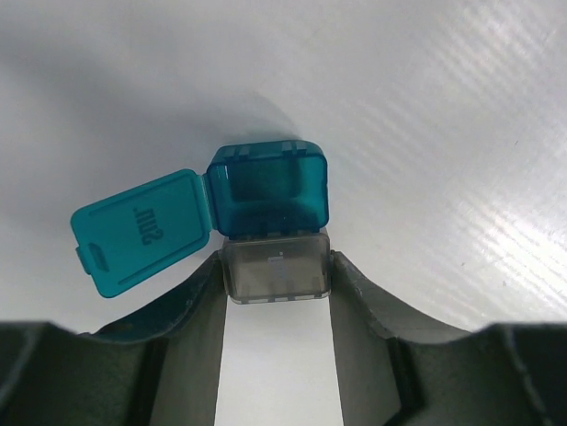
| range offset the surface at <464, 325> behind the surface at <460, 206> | 3cm |
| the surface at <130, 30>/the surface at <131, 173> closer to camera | the surface at <130, 30> |
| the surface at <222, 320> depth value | 13cm |
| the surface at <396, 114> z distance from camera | 13cm |
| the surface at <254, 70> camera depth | 12cm |
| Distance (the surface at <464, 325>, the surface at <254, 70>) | 15cm |
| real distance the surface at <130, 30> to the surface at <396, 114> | 9cm |
